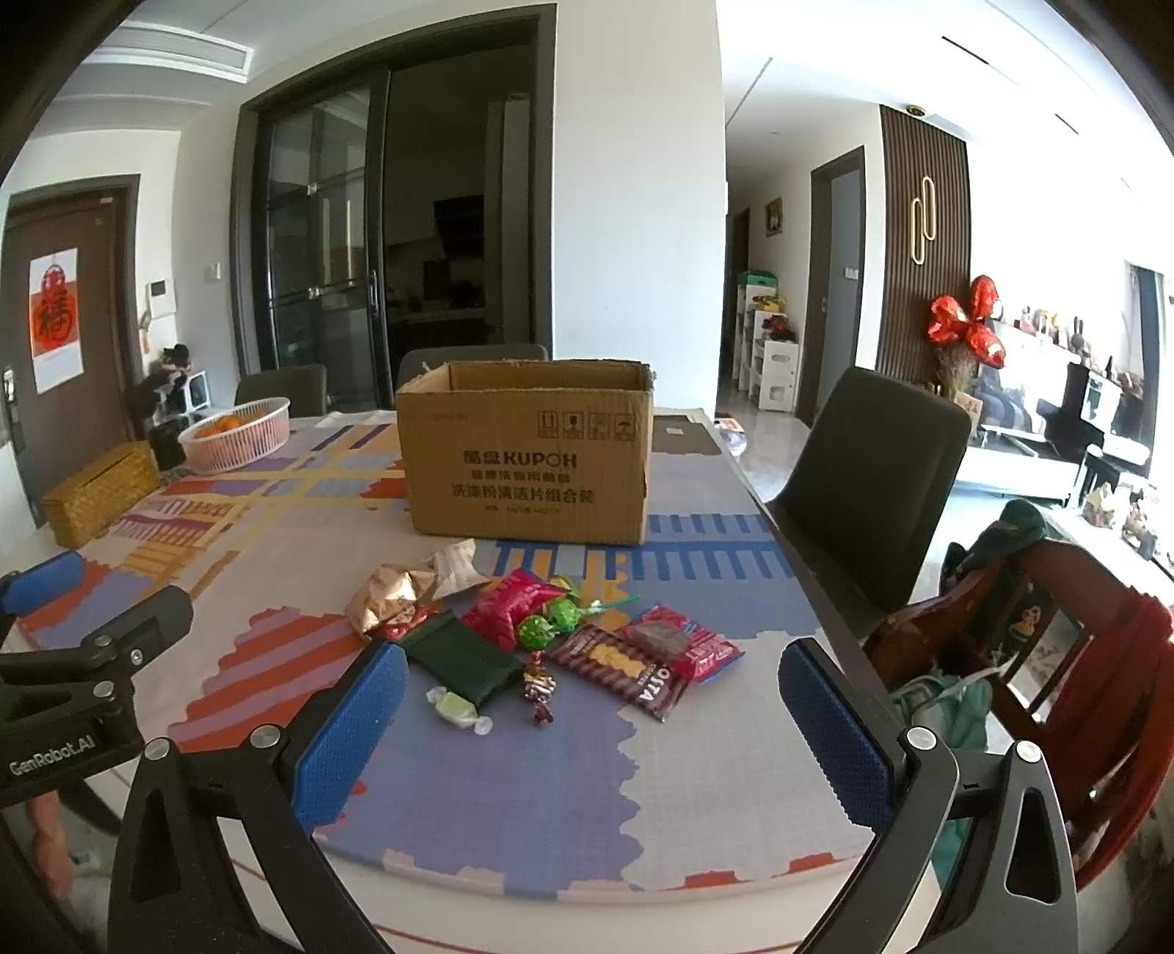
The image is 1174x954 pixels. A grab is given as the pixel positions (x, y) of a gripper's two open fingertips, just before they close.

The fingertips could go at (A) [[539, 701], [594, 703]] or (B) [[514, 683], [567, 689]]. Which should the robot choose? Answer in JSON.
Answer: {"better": "B", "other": "finger_hits_object"}

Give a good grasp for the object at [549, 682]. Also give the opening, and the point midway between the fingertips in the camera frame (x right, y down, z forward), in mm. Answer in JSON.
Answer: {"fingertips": [[508, 690], [572, 693]], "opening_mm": 41, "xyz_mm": [-34, 118, 268]}

